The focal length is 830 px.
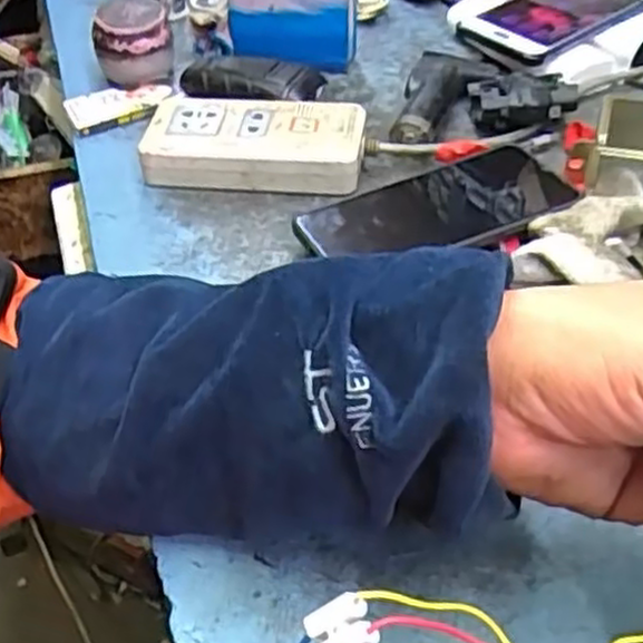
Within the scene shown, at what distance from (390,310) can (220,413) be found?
77 mm

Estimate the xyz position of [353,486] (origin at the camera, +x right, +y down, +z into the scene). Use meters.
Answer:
(0.012, 0.061, 0.306)

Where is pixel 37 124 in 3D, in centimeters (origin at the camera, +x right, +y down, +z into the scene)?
(-28.7, -19.8, 82.9)

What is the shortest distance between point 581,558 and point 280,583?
0.130m

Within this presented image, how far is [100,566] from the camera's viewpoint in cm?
123.4

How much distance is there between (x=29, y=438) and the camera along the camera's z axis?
33.9 cm

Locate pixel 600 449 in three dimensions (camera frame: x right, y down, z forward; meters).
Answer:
(0.097, 0.046, 0.298)

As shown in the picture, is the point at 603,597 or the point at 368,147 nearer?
the point at 603,597

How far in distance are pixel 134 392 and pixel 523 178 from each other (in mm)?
325

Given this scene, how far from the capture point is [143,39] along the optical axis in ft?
2.121

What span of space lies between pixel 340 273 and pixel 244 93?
33.7 cm

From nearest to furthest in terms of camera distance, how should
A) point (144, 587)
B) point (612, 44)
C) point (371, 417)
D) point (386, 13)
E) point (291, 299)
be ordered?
point (371, 417), point (291, 299), point (612, 44), point (386, 13), point (144, 587)

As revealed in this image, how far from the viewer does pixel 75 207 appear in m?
0.620

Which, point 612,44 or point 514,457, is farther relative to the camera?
point 612,44

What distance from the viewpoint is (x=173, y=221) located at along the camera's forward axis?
0.550 meters

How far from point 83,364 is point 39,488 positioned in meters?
0.060

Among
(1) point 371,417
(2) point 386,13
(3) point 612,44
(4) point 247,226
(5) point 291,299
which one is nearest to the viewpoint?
(1) point 371,417

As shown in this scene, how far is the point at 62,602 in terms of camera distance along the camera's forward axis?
1.232m

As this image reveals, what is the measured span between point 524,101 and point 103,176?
298mm

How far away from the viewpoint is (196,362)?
32.0cm

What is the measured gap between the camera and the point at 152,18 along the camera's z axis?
0.650 m

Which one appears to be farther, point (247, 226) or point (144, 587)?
point (144, 587)

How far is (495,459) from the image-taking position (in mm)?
296
